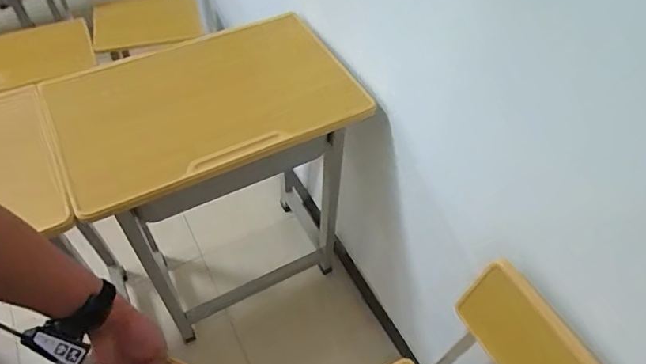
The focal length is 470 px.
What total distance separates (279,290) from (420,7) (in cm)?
115.9

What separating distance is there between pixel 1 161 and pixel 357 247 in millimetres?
970

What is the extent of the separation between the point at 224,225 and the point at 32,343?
116.1cm

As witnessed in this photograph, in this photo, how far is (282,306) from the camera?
1.57 metres

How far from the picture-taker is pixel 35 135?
3.410 ft

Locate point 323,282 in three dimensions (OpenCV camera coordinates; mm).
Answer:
(2, 339, 1563)

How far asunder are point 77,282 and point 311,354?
47.49 inches

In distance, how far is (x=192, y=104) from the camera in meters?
1.10

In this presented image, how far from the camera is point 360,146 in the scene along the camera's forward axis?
3.924 ft

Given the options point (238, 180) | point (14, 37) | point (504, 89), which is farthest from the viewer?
point (14, 37)

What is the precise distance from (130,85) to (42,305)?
25.27 inches

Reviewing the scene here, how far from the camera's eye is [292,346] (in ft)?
5.26

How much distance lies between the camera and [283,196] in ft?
5.60

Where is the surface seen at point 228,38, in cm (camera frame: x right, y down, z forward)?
(-23.6, -35.6, 117.2)

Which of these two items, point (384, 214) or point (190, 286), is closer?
point (384, 214)

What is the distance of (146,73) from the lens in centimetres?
106.1

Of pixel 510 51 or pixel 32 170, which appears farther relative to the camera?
pixel 510 51

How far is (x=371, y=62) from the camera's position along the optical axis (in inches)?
79.61

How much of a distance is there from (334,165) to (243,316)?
2.153ft

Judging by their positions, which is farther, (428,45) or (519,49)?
(428,45)

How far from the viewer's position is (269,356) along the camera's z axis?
5.240ft

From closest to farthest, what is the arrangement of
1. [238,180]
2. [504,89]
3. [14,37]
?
[238,180]
[504,89]
[14,37]

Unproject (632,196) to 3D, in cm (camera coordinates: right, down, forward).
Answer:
(77.9, 3.8, 117.8)
